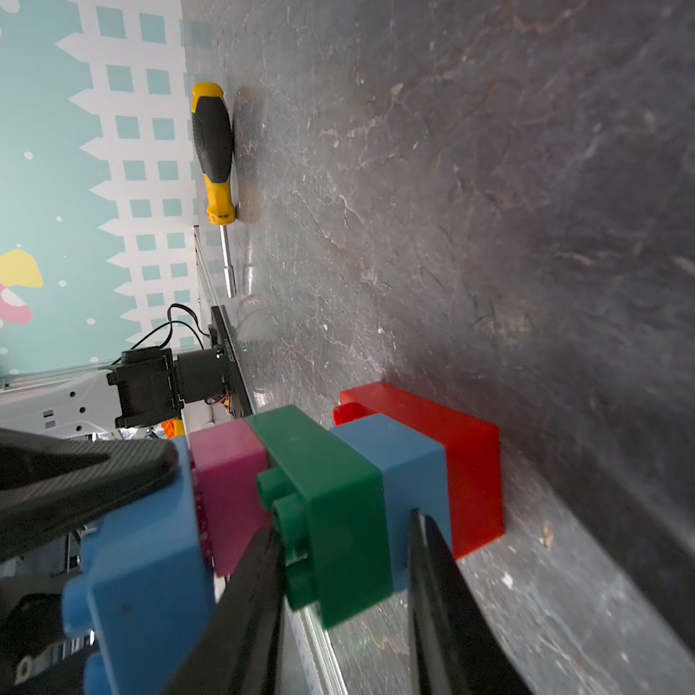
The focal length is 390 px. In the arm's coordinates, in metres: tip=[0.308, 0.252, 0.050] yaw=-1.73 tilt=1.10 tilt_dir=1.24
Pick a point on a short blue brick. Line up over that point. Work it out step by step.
Short blue brick: pixel (408, 457)
Spot straight below the gripper: (343, 558)
Gap right in the picture ≈ 0.001 m
Gap up in the picture ≈ 0.021 m
Picture right, in the arm's axes = (cos(yaw), sin(yaw)) = (cos(-1.73), sin(-1.73)) = (-0.159, -0.987)
Picture up, in the arm's axes = (-sin(yaw), cos(yaw)) = (0.987, -0.159)
Move = gap right × picture right + gap up × picture up = 0.001 × (-0.159, -0.987) + 0.021 × (0.987, -0.159) = (0.021, -0.004) m
Goal = tip + move = (0.308, 0.252) + (0.021, -0.004) = (0.329, 0.248) m
Distance to move = √(0.021² + (-0.004)²) = 0.021 m
Lined up before the move (within 0.02 m)? 0.021 ≥ 0.02, so no
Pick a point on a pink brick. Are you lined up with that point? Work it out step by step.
Pink brick: pixel (227, 450)
Spot straight below the gripper: (343, 558)
Gap right in the picture ≈ -0.034 m
Gap up in the picture ≈ 0.014 m
Picture right, in the arm's axes = (cos(yaw), sin(yaw)) = (cos(-1.73), sin(-1.73)) = (-0.159, -0.987)
Picture up, in the arm's axes = (-sin(yaw), cos(yaw)) = (0.987, -0.159)
Move = gap right × picture right + gap up × picture up = -0.034 × (-0.159, -0.987) + 0.014 × (0.987, -0.159) = (0.019, 0.031) m
Goal = tip + move = (0.308, 0.252) + (0.019, 0.031) = (0.327, 0.283) m
Distance to move = √(0.019² + 0.031²) = 0.036 m
Lined up (within 0.02 m)? 0.036 ≥ 0.02, so no
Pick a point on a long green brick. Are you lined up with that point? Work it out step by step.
Long green brick: pixel (323, 486)
Spot straight below the gripper: (343, 558)
Gap right in the picture ≈ 0.000 m
Gap up in the picture ≈ 0.020 m
Picture right, in the arm's axes = (cos(yaw), sin(yaw)) = (cos(-1.73), sin(-1.73)) = (-0.159, -0.987)
Picture up, in the arm's axes = (-sin(yaw), cos(yaw)) = (0.987, -0.159)
Move = gap right × picture right + gap up × picture up = 0.000 × (-0.159, -0.987) + 0.020 × (0.987, -0.159) = (0.020, -0.003) m
Goal = tip + move = (0.308, 0.252) + (0.020, -0.003) = (0.328, 0.249) m
Distance to move = √(0.020² + (-0.003)²) = 0.02022 m
Lined up (within 0.02 m)? 0.02022 ≥ 0.02, so no
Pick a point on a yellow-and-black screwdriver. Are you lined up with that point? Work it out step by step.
Yellow-and-black screwdriver: pixel (207, 105)
Spot straight below the gripper: (343, 558)
Gap right in the picture ≈ -0.299 m
Gap up in the picture ≈ 0.145 m
Picture right, in the arm's axes = (cos(yaw), sin(yaw)) = (cos(-1.73), sin(-1.73)) = (-0.159, -0.987)
Picture up, in the arm's axes = (-sin(yaw), cos(yaw)) = (0.987, -0.159)
Move = gap right × picture right + gap up × picture up = -0.299 × (-0.159, -0.987) + 0.145 × (0.987, -0.159) = (0.191, 0.272) m
Goal = tip + move = (0.308, 0.252) + (0.191, 0.272) = (0.499, 0.524) m
Distance to move = √(0.191² + 0.272²) = 0.332 m
Lined up (within 0.02 m)? 0.332 ≥ 0.02, so no
